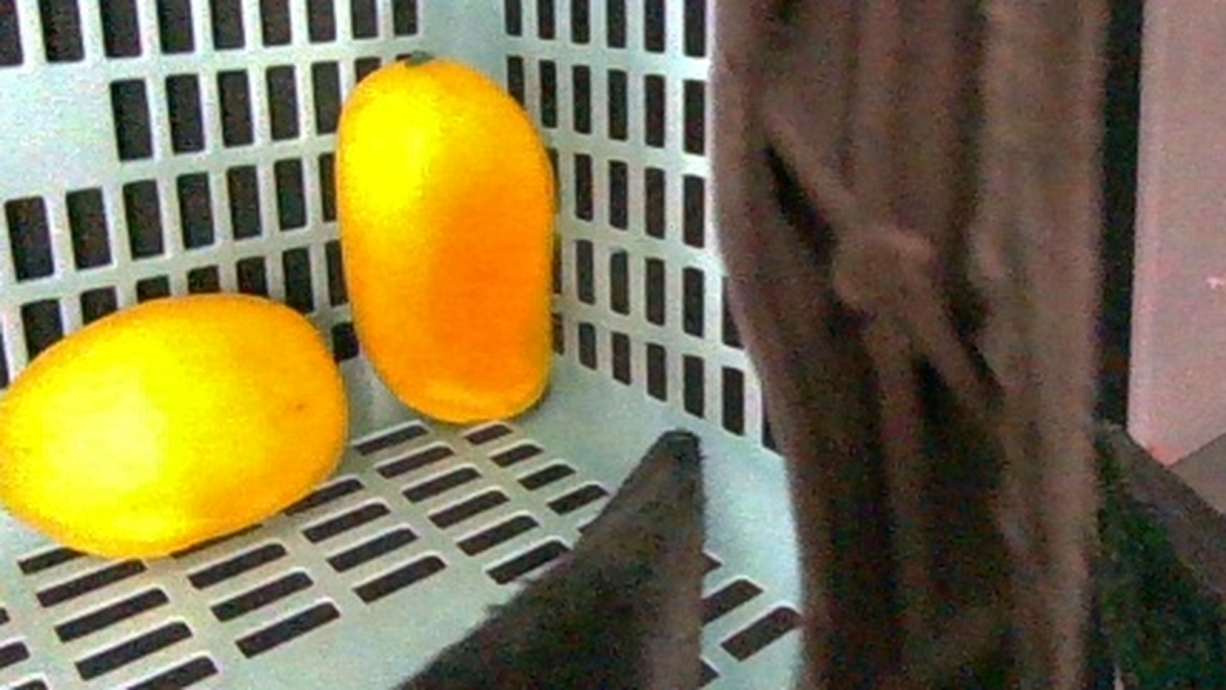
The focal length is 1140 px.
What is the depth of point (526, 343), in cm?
34.7
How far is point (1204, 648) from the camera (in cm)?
8.1
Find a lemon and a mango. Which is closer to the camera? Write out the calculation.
Lemon: pixel (161, 423), depth ≈ 27.4 cm
Mango: pixel (446, 240), depth ≈ 31.7 cm
Compare the depths: 27.4 < 31.7
Closer: lemon
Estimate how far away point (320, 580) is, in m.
0.29
